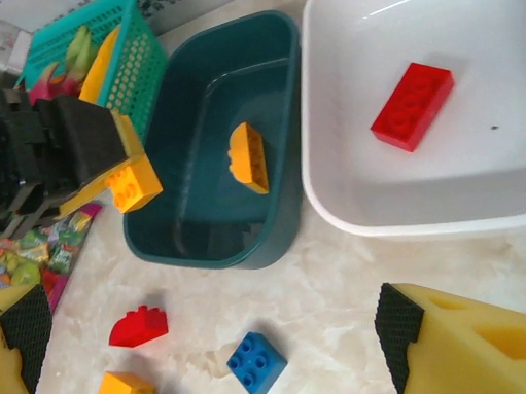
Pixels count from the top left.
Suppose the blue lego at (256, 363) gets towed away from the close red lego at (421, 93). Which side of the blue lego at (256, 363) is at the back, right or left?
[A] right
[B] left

[A] right

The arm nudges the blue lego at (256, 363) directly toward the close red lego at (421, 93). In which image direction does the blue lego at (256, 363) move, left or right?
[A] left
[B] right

[B] right

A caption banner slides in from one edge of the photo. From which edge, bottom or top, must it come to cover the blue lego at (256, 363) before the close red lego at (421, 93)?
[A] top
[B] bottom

[B] bottom

